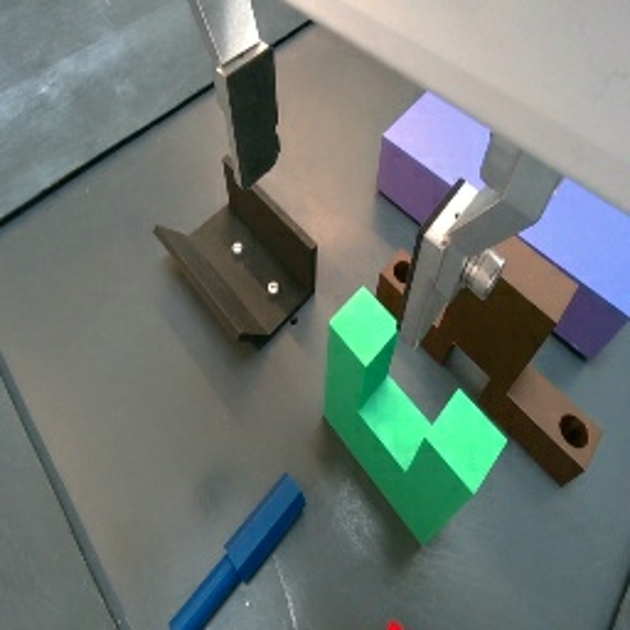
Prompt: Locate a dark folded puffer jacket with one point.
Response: Dark folded puffer jacket not found.

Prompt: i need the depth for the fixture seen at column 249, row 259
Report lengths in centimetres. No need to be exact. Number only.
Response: 36

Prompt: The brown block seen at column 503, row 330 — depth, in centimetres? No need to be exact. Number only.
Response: 25

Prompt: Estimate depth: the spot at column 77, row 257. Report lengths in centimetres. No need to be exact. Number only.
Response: 37

